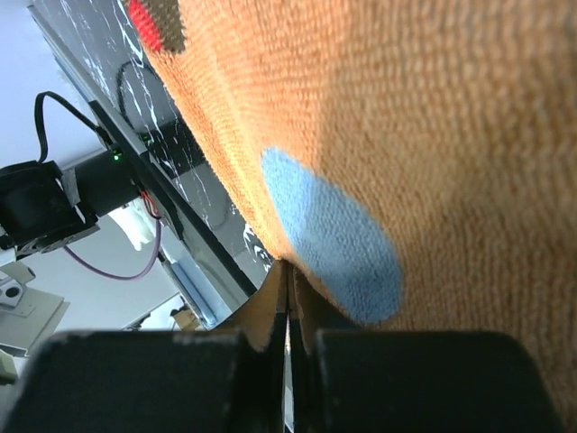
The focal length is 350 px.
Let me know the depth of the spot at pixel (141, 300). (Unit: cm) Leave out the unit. 198.3
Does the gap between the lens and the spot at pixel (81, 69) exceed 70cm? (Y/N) N.
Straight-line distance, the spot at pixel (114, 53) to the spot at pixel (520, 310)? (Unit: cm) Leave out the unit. 26.0
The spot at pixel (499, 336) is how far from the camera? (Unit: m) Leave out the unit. 0.034
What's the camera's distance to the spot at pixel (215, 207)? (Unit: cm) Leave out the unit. 22.6
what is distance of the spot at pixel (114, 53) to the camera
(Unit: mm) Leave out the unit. 228
